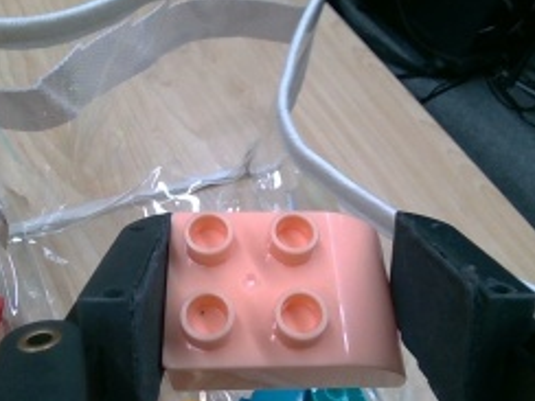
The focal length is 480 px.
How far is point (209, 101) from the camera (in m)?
0.44
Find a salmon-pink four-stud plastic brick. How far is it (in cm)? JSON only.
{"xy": [279, 310], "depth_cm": 8.6}
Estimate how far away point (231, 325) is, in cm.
8.3
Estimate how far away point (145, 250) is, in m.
0.08
